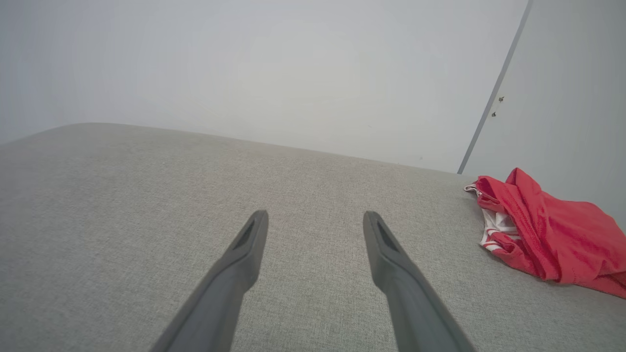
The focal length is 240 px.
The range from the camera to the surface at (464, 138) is 59 centimetres.
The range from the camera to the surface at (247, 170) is 36 centimetres.
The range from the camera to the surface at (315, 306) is 20 centimetres.
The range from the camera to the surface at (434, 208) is 32 centimetres.
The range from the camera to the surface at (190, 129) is 72 centimetres.
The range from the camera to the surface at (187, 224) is 26 centimetres.
